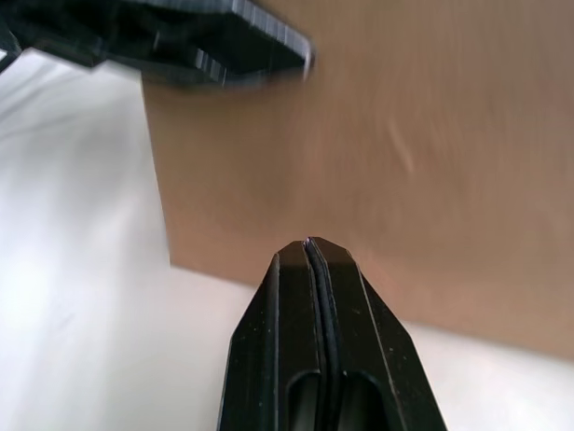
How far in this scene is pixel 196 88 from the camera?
10.1cm

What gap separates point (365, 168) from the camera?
0.340 feet

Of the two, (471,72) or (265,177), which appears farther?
(265,177)

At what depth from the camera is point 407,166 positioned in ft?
0.33

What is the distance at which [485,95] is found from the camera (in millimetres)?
85

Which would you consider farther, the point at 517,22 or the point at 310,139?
the point at 310,139

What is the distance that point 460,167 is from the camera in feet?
0.32

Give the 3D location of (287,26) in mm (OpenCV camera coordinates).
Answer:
(0, -45, 86)

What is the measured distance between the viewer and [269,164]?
111 mm

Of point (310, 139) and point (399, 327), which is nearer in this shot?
point (399, 327)

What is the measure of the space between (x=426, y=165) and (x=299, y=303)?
0.06 meters

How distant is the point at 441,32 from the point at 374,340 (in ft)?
0.22

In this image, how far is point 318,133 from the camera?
0.333 ft

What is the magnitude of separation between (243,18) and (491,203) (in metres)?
0.08

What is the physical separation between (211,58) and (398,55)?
0.154ft

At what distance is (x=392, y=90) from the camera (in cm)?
9.0

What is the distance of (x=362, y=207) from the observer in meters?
0.11

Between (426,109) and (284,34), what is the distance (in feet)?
0.13

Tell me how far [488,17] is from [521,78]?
0.62 inches

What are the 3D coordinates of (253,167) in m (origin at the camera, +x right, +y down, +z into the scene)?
(-0.010, -0.015, 0.113)

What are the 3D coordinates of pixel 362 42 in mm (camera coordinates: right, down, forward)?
(18, -41, 86)
